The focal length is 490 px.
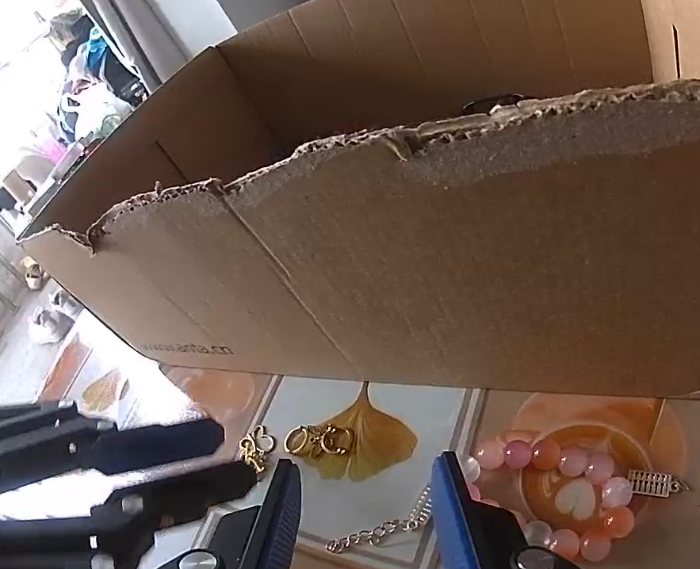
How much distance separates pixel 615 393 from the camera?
0.148m

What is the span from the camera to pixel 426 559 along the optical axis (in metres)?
0.141

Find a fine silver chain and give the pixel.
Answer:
[379, 532]

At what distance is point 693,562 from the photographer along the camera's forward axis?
0.327ft

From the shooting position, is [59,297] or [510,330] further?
[59,297]

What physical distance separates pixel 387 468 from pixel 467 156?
0.120 m

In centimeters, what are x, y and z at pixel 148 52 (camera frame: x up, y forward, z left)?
(87.9, 155.3, 73.6)

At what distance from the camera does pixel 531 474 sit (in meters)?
0.146

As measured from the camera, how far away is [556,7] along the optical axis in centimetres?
24.1

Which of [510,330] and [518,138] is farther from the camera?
[510,330]

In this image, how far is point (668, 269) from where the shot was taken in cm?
10.0

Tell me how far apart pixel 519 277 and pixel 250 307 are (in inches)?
4.05

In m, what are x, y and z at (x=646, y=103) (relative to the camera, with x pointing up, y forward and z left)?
(0.036, 0.074, -0.054)

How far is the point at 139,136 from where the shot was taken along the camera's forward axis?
28.7 centimetres

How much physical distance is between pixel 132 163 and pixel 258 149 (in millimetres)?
123

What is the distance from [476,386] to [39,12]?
10.114ft

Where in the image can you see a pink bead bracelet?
[573,496]

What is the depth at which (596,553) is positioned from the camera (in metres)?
0.114
